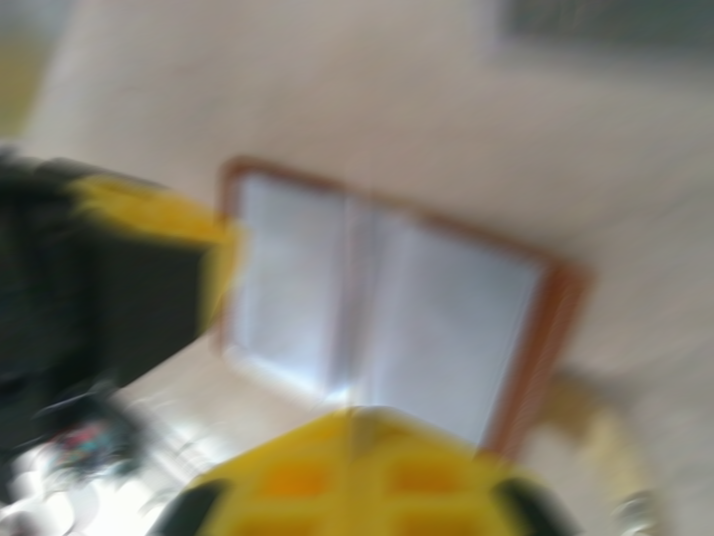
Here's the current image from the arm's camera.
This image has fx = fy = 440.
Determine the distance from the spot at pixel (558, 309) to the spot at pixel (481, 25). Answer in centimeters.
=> The straight-line distance between the spot at pixel (558, 309) and the spot at pixel (481, 25) is 9.3 cm.
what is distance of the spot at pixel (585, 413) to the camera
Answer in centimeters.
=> From the viewpoint of this photo, the spot at pixel (585, 413) is 15.0 cm away.
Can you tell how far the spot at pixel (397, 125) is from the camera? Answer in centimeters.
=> The distance between the lens and the spot at pixel (397, 125) is 15.9 cm.
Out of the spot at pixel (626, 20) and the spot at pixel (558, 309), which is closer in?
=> Between the spot at pixel (626, 20) and the spot at pixel (558, 309), the one that comes first in depth is the spot at pixel (626, 20).
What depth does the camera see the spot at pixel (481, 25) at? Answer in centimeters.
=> In camera coordinates, the spot at pixel (481, 25) has a depth of 13.5 cm.
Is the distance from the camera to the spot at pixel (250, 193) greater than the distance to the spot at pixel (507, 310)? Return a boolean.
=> true
